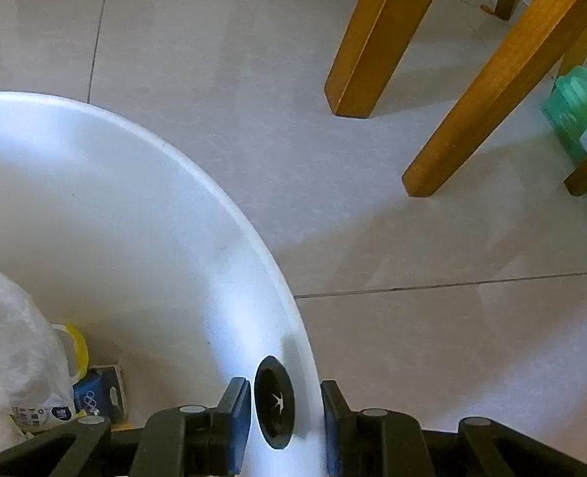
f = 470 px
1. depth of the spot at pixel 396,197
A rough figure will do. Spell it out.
fifty-five centimetres
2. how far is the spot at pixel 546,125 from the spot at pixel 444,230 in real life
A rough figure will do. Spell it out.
forty-five centimetres
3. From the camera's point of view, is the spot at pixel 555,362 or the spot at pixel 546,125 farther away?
the spot at pixel 546,125
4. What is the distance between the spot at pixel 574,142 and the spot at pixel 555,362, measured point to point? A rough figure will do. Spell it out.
forty-six centimetres
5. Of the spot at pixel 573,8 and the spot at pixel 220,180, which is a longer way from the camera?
the spot at pixel 220,180
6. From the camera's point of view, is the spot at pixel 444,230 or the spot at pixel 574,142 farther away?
the spot at pixel 574,142
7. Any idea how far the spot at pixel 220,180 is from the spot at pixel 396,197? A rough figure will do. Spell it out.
twenty-one centimetres
